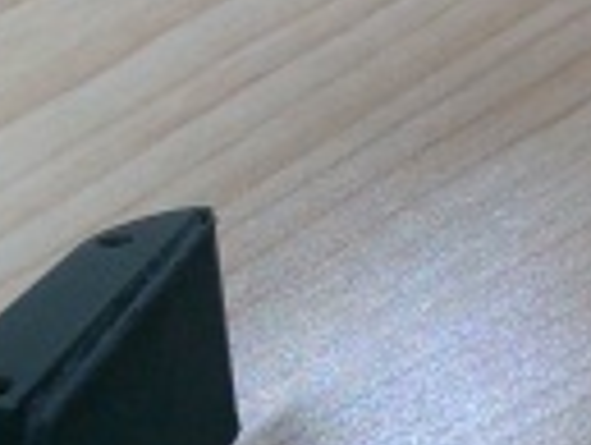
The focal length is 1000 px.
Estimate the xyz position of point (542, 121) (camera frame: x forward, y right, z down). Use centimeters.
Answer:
(13.5, 3.4, -1.4)

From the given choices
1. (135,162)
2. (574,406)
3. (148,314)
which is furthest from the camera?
(135,162)

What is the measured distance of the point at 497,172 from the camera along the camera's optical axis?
132 millimetres

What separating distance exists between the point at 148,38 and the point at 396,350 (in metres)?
0.060

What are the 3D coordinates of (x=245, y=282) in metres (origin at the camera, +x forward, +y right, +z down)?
(0.129, -0.006, 0.008)

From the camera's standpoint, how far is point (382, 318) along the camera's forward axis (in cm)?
12.4

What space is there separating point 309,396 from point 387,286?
1.7cm

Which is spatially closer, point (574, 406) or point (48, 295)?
point (48, 295)

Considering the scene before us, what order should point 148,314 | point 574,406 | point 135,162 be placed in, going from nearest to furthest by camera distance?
point 148,314 → point 574,406 → point 135,162

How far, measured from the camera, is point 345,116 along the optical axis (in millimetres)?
140

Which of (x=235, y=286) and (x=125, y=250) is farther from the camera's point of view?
(x=235, y=286)

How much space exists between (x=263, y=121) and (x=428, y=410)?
0.048m

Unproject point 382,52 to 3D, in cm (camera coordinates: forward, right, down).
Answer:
(14.5, 1.3, -2.4)

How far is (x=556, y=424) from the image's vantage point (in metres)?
0.113

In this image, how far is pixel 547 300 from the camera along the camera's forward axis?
12.1cm

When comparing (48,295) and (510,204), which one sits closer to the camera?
(48,295)

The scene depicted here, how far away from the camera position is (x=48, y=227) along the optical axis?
13.8 centimetres

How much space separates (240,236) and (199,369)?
3.7 cm

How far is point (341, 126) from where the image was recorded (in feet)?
0.457

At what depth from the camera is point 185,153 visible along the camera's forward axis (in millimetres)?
140

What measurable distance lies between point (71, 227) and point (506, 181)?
56 mm

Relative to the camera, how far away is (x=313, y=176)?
136 millimetres

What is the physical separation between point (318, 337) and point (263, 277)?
0.011 m
